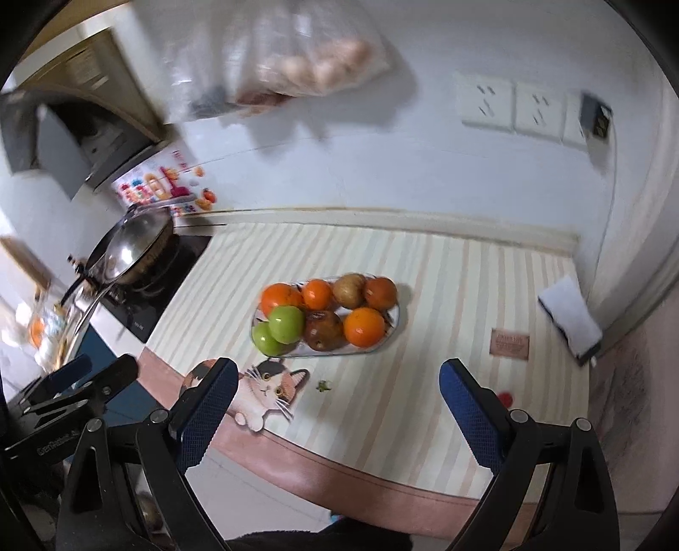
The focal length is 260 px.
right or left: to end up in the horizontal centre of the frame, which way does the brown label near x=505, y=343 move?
left
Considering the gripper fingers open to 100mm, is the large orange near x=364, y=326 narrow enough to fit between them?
yes
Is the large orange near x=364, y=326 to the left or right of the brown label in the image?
left
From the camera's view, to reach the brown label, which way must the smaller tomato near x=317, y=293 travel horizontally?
right
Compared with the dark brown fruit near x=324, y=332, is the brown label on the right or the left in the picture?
right
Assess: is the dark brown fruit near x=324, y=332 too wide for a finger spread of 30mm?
yes
